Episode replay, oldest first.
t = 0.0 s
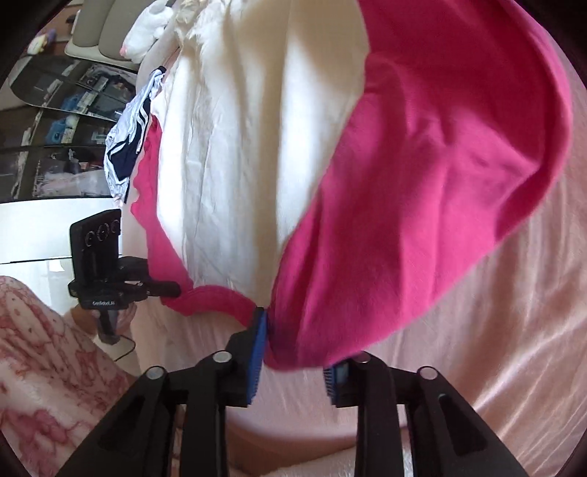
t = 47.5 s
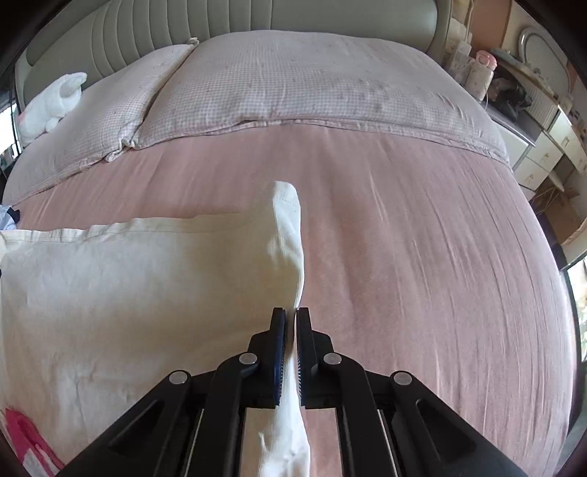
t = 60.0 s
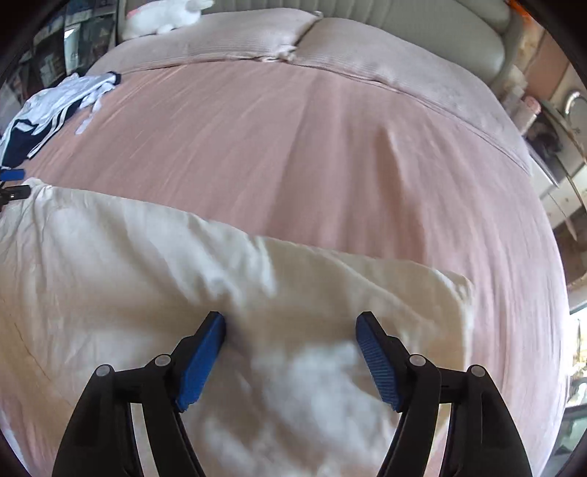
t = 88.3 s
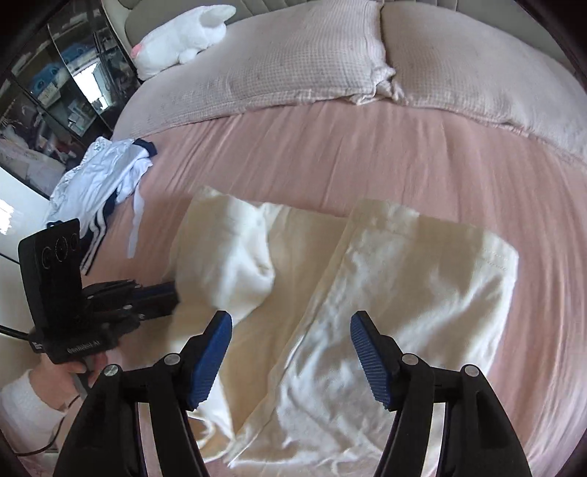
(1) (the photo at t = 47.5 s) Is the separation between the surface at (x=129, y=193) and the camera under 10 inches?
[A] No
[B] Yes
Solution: B
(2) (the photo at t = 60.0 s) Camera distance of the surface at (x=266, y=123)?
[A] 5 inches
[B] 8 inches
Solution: B
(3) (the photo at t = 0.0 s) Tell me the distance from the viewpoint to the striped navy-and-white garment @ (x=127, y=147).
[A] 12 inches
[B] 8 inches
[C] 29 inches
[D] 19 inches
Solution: D
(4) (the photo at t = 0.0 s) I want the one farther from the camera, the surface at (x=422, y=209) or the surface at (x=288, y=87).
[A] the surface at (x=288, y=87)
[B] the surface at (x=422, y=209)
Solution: A
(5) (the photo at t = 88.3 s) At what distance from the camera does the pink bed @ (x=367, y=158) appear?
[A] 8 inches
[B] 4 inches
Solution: A
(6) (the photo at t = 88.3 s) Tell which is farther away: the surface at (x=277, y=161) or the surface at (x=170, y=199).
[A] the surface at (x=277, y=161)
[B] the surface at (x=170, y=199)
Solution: B
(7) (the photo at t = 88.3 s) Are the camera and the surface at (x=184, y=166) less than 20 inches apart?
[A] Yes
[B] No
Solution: A
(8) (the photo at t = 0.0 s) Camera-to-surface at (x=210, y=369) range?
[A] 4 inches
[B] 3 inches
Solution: B
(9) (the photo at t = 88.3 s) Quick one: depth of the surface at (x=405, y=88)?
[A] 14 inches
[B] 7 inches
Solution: B
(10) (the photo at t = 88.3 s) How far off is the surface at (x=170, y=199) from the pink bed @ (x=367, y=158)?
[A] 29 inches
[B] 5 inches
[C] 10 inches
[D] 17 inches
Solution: C
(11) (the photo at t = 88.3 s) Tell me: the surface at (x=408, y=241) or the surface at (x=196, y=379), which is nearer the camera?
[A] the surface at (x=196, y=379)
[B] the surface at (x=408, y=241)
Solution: A
